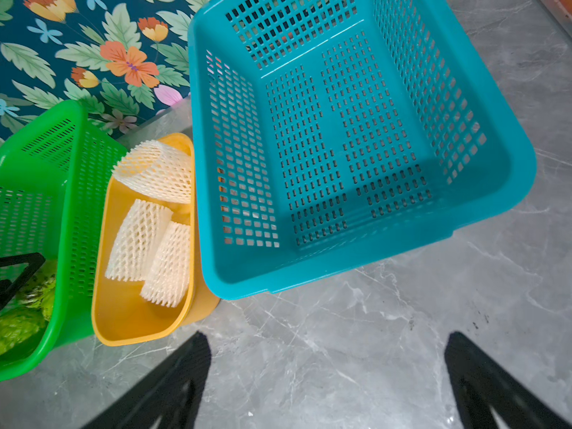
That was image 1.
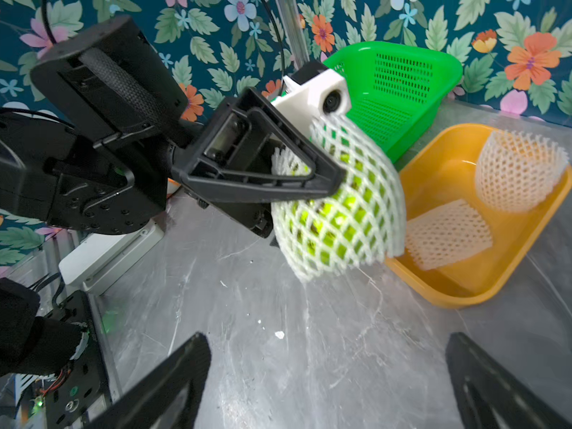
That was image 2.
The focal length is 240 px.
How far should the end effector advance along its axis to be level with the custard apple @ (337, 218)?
4.7 cm
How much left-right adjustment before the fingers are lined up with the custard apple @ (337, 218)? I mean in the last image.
Right: 0.8 cm
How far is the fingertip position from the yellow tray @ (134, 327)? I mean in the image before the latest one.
34.3 cm
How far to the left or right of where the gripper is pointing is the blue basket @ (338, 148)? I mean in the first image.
Right: 2.1 cm
